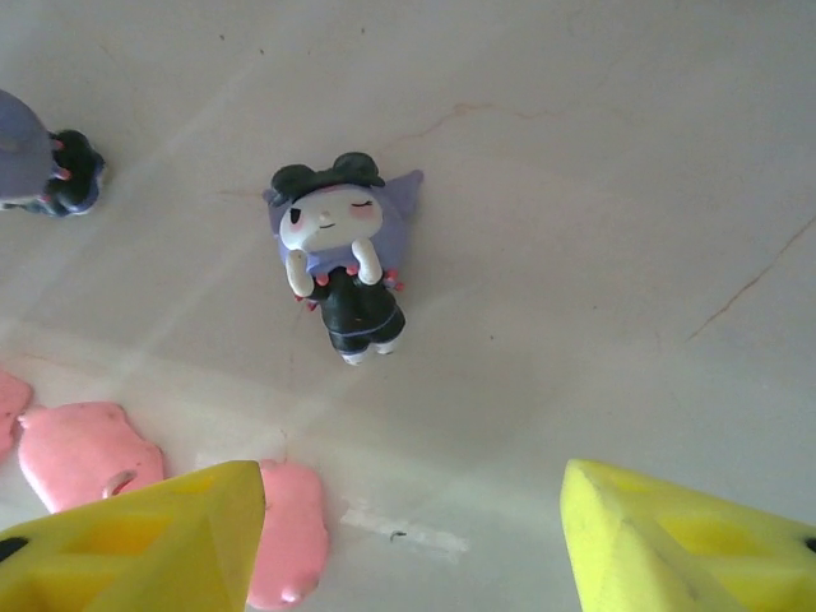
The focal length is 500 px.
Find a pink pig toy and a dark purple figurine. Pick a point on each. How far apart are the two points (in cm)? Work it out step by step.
Pink pig toy: at (293, 548), depth ≈ 14.4 cm
Dark purple figurine: at (338, 217), depth ≈ 13.0 cm
Gap across the image ≈ 9.5 cm
Depth gap = 14.4 - 13.0 = 1.4 cm
Distance = √(gap across the image² + depth gap²) = √(9.5² + 1.4²) = 9.6 cm
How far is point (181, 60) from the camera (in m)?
0.16
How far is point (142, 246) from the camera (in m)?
0.17
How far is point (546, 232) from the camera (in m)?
0.16
